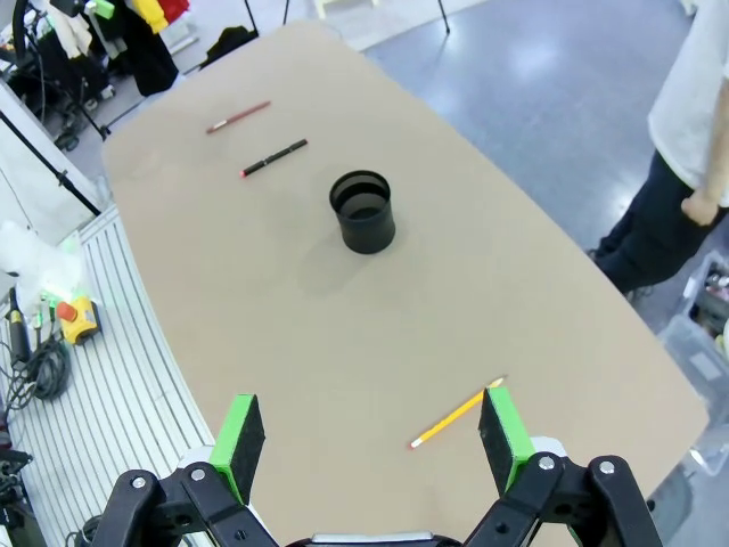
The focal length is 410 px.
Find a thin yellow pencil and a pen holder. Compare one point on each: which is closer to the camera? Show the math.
Thin yellow pencil: pixel (457, 415), depth ~ 50.7 cm
Pen holder: pixel (360, 193), depth ~ 57.8 cm
Depths: 50.7 < 57.8
Answer: thin yellow pencil
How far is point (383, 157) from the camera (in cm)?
67.9
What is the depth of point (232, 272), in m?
0.631
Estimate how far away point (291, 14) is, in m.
2.405
